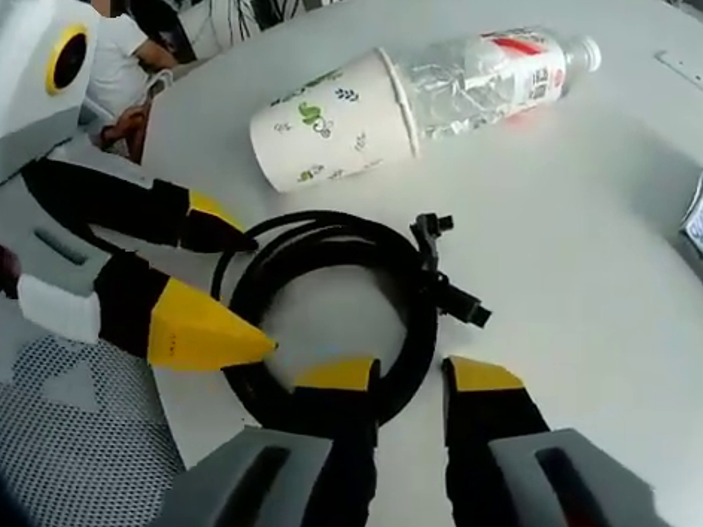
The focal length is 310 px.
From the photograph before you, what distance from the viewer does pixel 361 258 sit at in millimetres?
155

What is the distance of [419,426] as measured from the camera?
11.6 cm

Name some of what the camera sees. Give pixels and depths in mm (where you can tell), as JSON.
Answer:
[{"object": "clear water bottle", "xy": [499, 70]}, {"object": "printed paper cup", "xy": [328, 125], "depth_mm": 142}, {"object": "grey mesh chair", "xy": [30, 466]}, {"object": "round white table", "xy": [611, 363], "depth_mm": 100}, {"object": "coiled black cable", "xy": [328, 228]}]

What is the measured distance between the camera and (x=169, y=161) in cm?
25.8

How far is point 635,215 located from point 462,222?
10.7cm

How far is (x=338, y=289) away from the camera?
0.505ft

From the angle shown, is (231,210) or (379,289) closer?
(379,289)

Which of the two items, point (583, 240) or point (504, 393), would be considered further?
point (583, 240)

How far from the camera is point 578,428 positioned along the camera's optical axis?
9.4 cm

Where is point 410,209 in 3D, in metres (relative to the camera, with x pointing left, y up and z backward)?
(-0.031, 0.029, -0.164)

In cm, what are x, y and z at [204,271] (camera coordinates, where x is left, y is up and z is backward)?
(9.2, -0.8, -18.1)

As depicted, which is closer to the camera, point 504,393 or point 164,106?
point 504,393

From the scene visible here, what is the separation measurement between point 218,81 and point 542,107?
36.5 centimetres

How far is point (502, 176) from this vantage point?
0.521ft

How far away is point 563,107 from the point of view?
172mm

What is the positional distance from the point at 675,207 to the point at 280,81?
35.5 centimetres

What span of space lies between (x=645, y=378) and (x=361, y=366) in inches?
5.12

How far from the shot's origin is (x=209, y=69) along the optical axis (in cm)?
36.1
